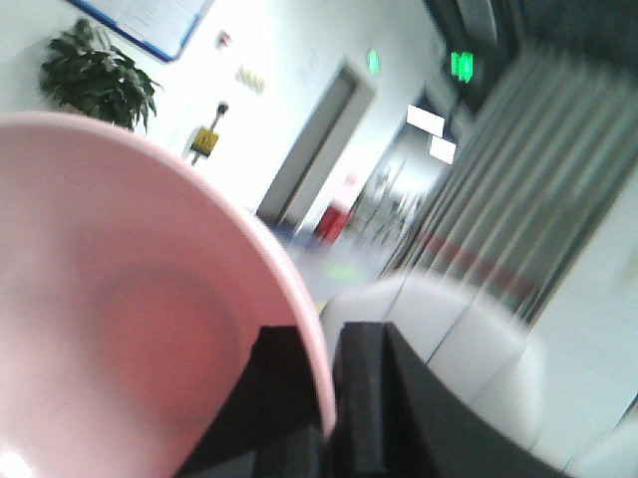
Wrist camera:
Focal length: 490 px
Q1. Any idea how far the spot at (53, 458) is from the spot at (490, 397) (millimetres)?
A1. 959

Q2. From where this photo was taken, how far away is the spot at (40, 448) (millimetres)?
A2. 148

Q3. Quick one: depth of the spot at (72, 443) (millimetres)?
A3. 151

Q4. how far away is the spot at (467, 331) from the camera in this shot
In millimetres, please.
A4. 1080

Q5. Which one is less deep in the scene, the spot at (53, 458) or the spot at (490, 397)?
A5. spot at (53, 458)

